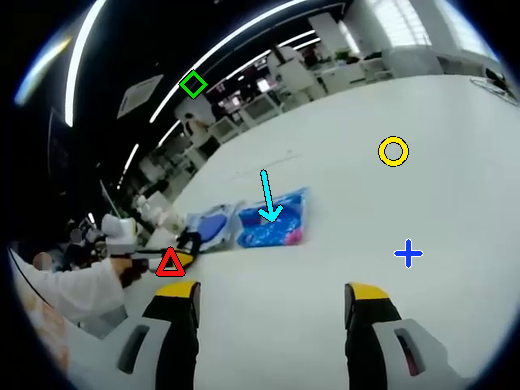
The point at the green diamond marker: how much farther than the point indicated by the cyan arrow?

328.1 centimeters

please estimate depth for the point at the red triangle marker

28.6 centimeters

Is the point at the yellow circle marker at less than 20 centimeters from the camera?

Nope

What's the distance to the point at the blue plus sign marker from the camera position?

13.6 centimeters

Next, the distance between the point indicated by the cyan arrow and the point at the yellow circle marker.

26.2 centimeters

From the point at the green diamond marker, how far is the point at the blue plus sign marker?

526.6 centimeters

